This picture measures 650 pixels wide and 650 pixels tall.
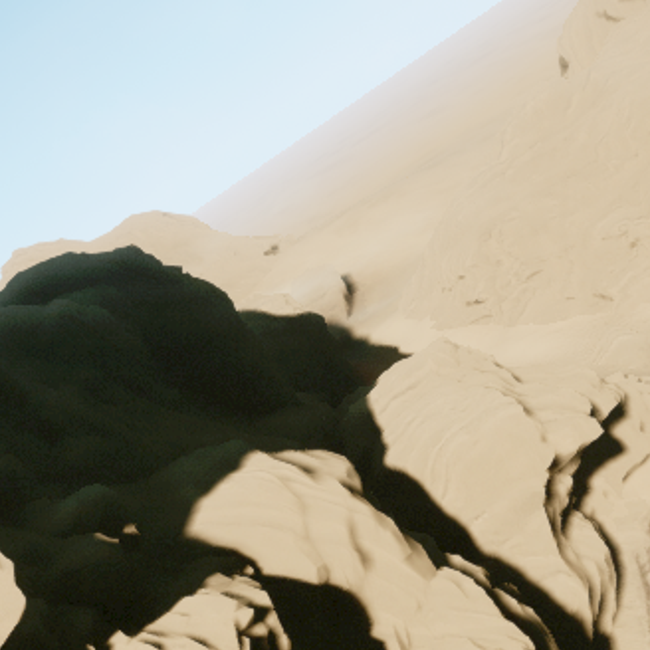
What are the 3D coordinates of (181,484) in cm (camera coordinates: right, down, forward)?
(-550, 602, 2323)

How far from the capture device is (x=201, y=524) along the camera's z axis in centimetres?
2124

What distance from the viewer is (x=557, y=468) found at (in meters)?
31.7

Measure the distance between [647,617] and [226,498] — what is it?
21580 millimetres

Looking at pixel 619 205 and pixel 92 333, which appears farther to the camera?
pixel 619 205

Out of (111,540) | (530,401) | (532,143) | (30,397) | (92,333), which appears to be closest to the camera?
(111,540)

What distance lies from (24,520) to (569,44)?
7464 cm

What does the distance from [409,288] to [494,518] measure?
40.0 meters

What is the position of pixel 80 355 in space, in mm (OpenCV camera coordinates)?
(-13364, 1689, 32945)

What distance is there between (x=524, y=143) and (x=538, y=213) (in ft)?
26.8

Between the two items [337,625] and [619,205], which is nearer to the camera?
[337,625]

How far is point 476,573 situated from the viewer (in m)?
24.6

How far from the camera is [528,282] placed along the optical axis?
2262 inches

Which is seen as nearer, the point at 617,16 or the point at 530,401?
the point at 530,401

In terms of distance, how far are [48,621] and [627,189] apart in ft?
173

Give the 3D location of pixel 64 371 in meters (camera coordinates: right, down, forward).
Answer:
(-13.63, 2.44, 31.48)

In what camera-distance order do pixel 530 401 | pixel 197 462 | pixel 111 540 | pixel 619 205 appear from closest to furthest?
1. pixel 111 540
2. pixel 197 462
3. pixel 530 401
4. pixel 619 205

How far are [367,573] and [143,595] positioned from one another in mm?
8023

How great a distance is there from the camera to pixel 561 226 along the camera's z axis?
5493 centimetres

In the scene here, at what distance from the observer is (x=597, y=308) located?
54774mm

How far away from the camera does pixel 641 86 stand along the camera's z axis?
53877 mm

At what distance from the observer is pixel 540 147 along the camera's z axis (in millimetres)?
58322

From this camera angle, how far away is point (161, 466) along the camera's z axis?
2550cm
